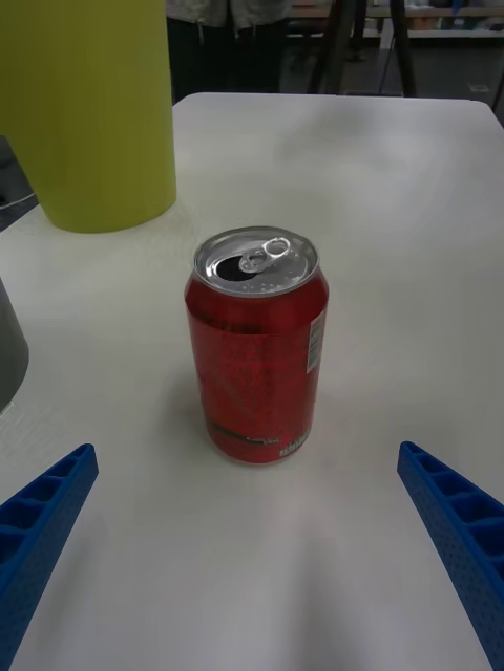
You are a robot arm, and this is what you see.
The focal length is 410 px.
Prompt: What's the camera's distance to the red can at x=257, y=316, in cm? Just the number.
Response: 16.7

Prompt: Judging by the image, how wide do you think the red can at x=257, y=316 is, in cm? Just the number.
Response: 6.2

